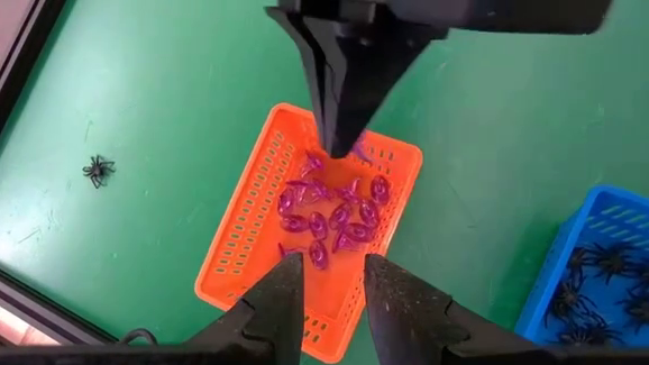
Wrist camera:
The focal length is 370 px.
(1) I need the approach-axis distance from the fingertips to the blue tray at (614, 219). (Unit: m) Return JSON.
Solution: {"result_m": 0.119}
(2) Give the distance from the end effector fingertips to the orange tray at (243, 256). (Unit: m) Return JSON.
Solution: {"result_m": 0.194}
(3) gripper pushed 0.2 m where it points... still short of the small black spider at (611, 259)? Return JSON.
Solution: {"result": false}
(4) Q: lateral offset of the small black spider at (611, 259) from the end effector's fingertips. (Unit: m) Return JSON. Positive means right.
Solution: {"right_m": 0.206}
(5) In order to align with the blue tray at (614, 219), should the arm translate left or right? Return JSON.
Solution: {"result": "right"}
